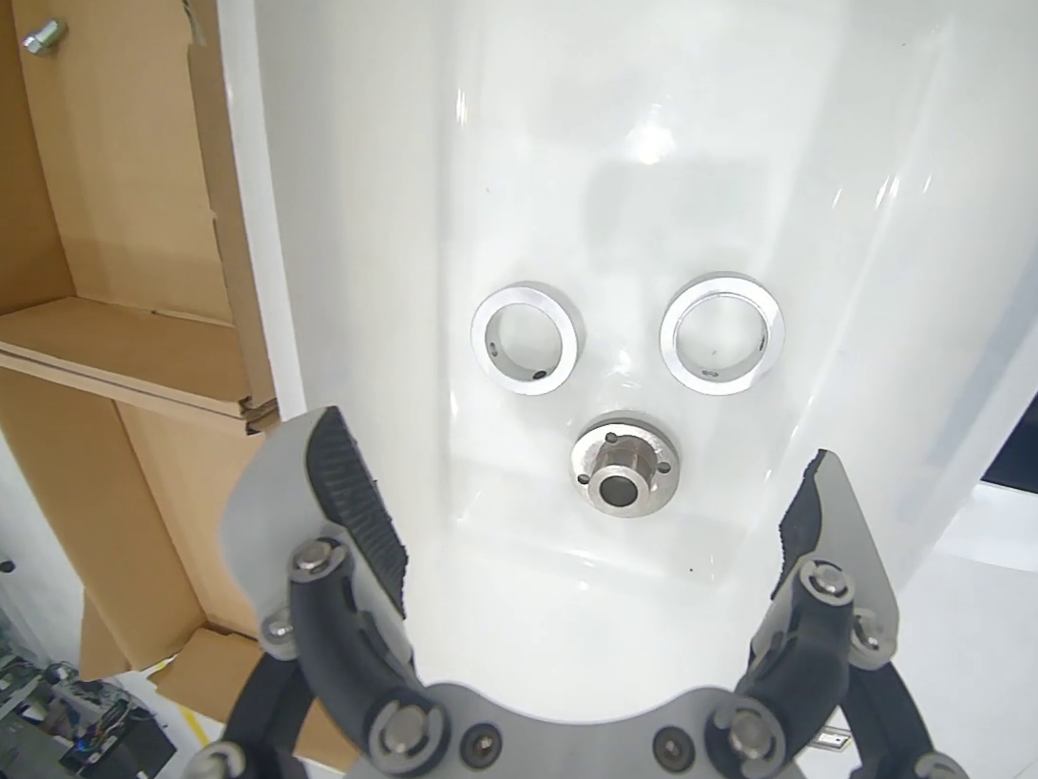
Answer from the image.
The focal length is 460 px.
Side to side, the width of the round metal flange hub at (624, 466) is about 0.05 m.
